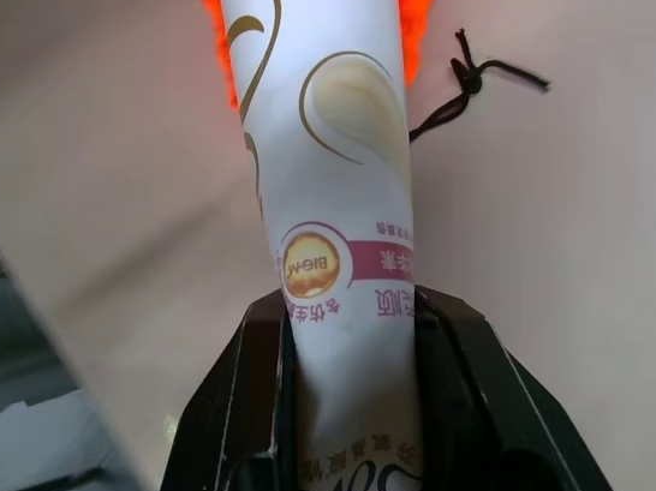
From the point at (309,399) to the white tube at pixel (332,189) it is 1.2 inches.
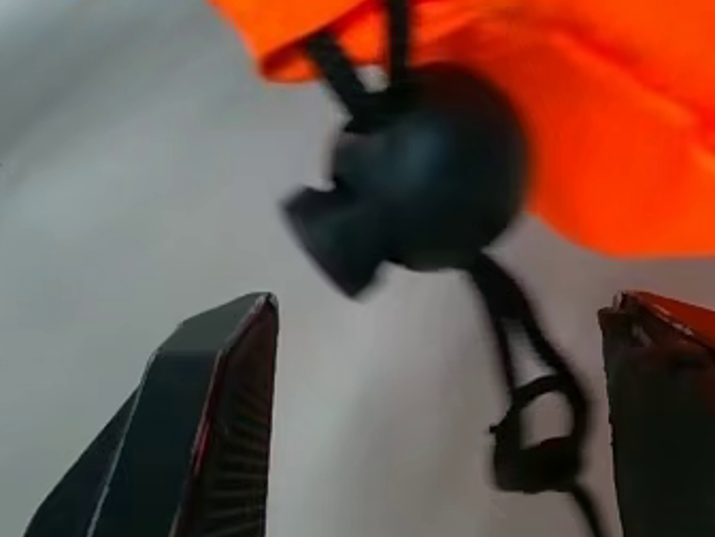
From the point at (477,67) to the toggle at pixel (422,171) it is 0.8 inches.
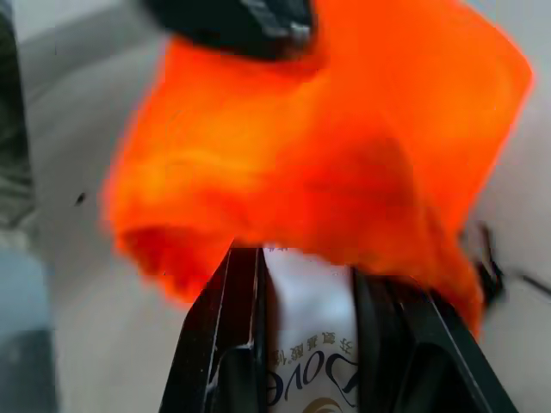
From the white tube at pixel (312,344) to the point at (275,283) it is 0.6 inches.
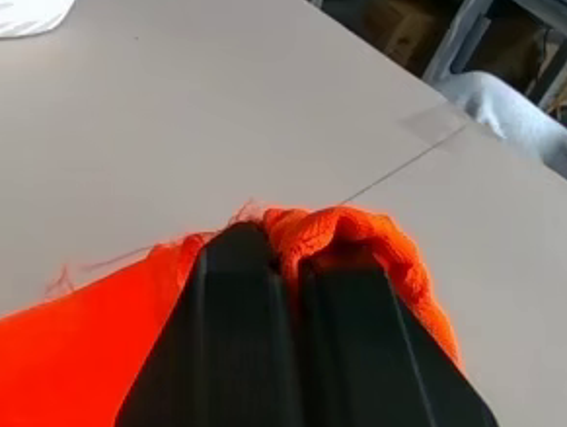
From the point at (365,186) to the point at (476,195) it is 4.1 inches.
